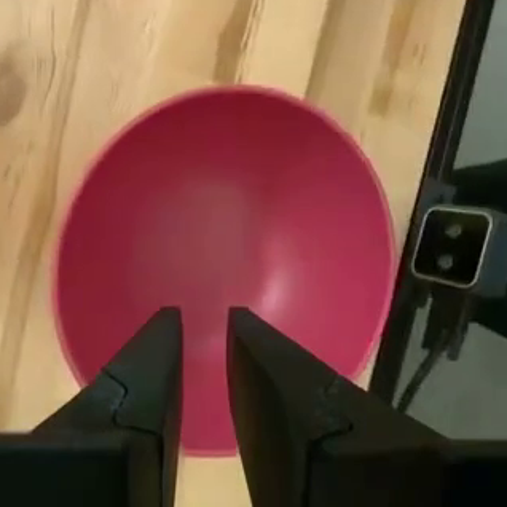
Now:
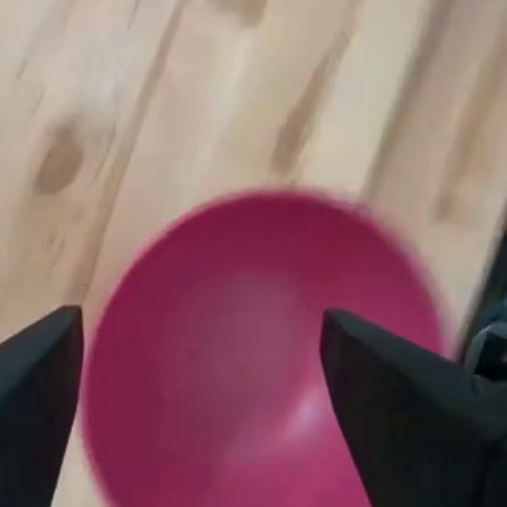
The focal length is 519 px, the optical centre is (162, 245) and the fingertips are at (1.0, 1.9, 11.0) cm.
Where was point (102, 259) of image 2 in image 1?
[61, 182]
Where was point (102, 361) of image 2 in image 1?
[71, 273]
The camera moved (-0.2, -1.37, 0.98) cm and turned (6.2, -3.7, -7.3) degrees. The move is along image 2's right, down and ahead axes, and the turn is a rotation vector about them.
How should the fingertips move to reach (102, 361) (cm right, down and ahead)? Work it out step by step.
Match in image 1: (71, 273)
Lens distortion: small
Without the rotation = (71, 273) rotated by (-6.2, 3.7, 7.3) degrees = (98, 319)
Disparity in y = 319 - 361 = -42 px
Pixels from centre = 319 - 245 = 74 px
Depth = (focal length × move down - pixels from centre × move ahead) / disparity = (519 × (-1.37) - 74 × 0.98) / (-42) = (-711.03 - 72.52) / (-42) = -783.55 / (-42) = 18.7 cm
Right of the camera = (x - centre x) × depth / focal length = (102 - 162) × 18.7 / 519 = -2.2 cm
Down from the camera = (y - centre y) × depth / focal length = (361 - 245) × 18.7 / 519 = 4.2 cm
From the fingertips = (right, down, depth) - fingertips = (-2.2, 4.2, 18.7) - (1.0, 1.9, 11.0) = (-3.2, 2.3, 7.7) cm
Between the fingers? no
